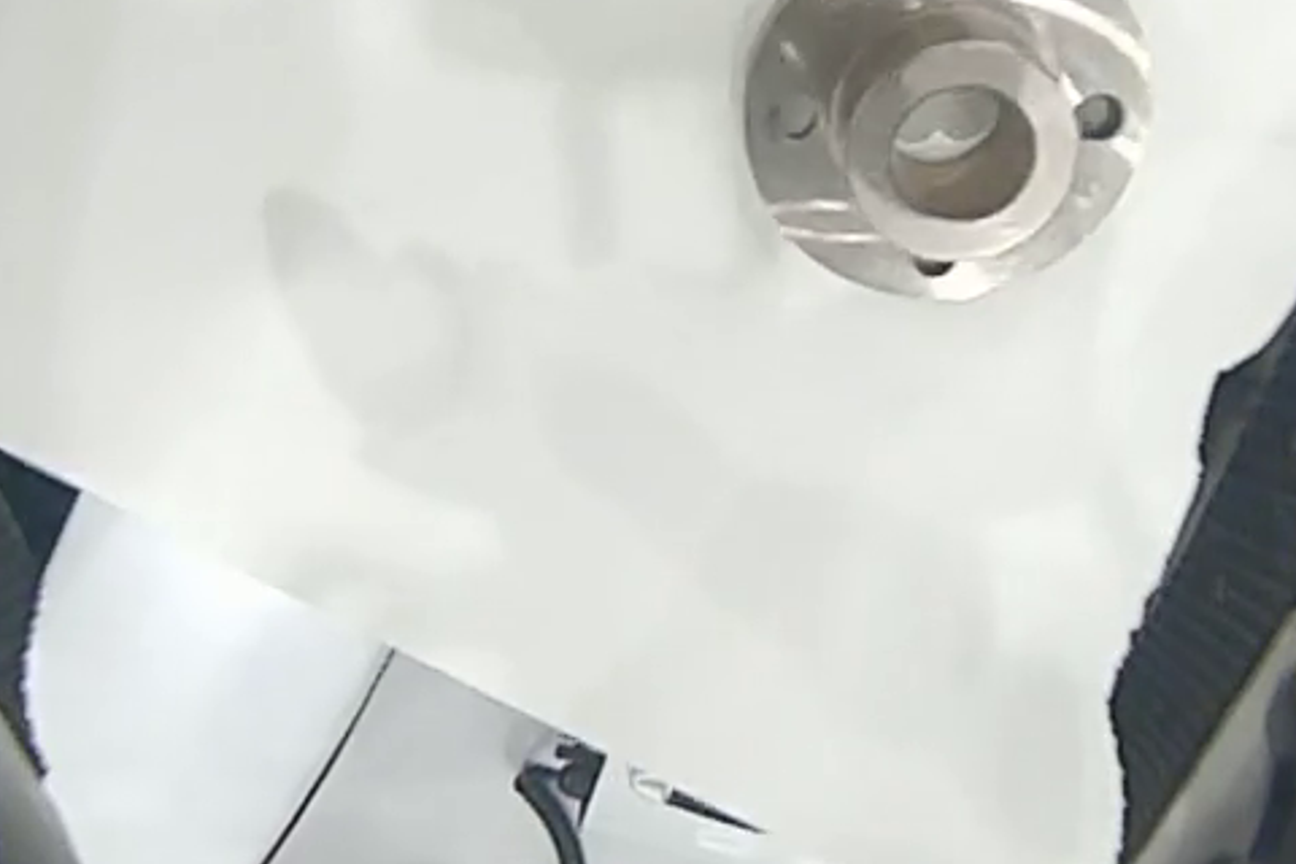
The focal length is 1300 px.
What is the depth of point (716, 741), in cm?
24.5
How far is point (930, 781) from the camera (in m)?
0.244
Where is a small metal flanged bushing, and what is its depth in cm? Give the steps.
Position in the image: (951, 76)
Opposite edges: (746, 102), (1148, 102)
Span in pixels = 1148 − 746 = 402 px
Actual span ≈ 5.7 cm
Depth = focal length × actual span ÷ span in pixels = 1300 × 5.7 ÷ 402 = 18.4 cm
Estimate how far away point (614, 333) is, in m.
0.209
